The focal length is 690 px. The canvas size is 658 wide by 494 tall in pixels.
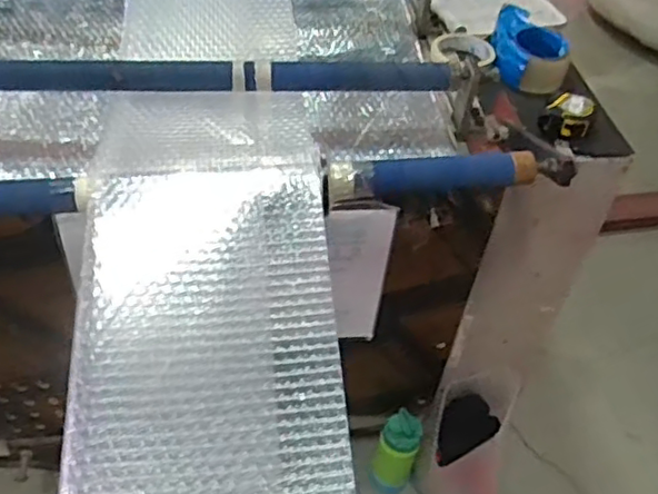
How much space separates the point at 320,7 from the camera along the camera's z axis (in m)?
1.132

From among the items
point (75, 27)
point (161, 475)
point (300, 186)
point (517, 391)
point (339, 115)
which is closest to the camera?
point (161, 475)

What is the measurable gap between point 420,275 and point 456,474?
421 mm

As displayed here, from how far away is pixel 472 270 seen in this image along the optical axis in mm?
1022

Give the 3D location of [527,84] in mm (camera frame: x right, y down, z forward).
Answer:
(291, -239, 1014)

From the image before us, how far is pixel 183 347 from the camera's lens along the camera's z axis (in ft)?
1.946

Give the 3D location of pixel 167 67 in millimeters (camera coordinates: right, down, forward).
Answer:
(-196, -217, 837)

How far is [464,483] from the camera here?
121.6 cm

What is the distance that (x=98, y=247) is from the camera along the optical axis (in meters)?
0.636

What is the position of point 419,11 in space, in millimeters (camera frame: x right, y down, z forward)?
(147, -381, 1122)

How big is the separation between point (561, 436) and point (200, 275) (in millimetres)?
1022

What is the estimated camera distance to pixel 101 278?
2.011 feet

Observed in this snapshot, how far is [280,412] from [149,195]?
0.823ft

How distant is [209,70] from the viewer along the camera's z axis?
0.833 m

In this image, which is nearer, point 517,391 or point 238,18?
point 238,18

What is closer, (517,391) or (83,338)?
(83,338)

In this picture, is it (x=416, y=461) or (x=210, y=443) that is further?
(x=416, y=461)

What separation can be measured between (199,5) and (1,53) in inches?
11.85

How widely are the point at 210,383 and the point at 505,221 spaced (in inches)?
20.36

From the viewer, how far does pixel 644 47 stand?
2.575 meters

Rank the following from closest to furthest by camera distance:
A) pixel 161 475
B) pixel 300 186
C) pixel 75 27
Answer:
pixel 161 475 → pixel 300 186 → pixel 75 27

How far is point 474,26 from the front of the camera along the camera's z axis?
1.090 metres
